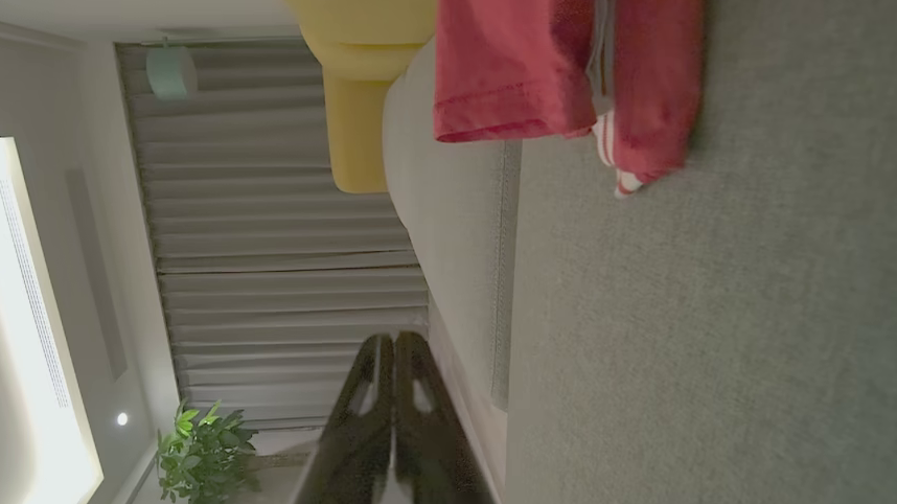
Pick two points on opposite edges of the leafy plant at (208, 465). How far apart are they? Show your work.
Real size: about 59.1 cm
Endpoints: (158, 471), (250, 461)
Apparent size = sqrt((250 - 158)^2 + (471 - 461)^2) = 93 px
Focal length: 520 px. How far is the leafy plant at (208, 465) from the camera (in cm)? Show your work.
Distance = focal length * real size / apparent size = 520 * 59.1 / 93 = 330.5 cm
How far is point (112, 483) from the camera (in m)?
3.595
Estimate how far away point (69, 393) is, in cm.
312.5
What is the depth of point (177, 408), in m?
4.140
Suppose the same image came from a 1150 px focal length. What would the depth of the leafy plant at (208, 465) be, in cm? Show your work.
Distance = focal length * real size / apparent size = 1150 * 59.1 / 93 = 730.8 cm
